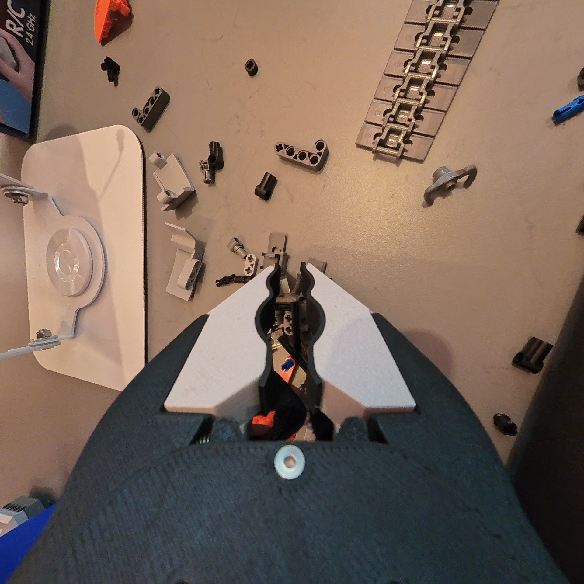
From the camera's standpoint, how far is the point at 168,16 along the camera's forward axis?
179 millimetres

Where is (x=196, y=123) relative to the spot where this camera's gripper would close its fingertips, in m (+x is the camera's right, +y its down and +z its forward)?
(-0.070, -0.107, 0.027)

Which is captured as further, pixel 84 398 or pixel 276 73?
pixel 84 398

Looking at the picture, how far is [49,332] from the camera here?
0.227 metres

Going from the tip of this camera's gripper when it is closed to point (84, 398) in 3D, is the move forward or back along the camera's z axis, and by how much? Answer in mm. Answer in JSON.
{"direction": "forward", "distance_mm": 95}

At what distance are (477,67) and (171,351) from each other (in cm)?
18.6

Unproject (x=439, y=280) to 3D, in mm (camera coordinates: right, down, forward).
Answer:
(79, -6, 132)

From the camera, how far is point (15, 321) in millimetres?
280

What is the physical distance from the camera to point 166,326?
0.202 m

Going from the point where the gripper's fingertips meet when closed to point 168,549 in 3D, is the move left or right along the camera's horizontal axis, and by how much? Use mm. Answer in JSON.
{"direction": "left", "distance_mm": 20}

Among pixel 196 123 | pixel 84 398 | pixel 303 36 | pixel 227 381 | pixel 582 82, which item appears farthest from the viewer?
pixel 84 398

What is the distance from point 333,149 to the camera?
0.146 metres

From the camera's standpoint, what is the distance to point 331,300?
0.102 meters

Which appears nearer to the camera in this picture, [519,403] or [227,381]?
[227,381]

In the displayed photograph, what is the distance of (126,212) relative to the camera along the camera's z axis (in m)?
0.204

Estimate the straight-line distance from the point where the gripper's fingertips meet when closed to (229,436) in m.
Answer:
0.108

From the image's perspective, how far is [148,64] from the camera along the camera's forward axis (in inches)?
7.44

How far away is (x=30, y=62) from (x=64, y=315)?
0.234 m

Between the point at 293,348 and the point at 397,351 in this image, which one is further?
the point at 293,348

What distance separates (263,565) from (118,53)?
0.316 metres

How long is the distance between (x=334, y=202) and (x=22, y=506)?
1.464 feet

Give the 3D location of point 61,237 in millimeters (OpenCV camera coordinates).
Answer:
(-208, -49, 222)

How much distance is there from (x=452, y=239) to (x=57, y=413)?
15.66 inches

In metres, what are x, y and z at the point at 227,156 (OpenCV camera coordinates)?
(-0.045, -0.095, 0.171)

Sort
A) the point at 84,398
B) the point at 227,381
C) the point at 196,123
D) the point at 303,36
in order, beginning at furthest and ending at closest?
the point at 84,398
the point at 196,123
the point at 303,36
the point at 227,381

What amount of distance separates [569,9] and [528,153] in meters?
0.059

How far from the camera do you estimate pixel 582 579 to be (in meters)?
0.102
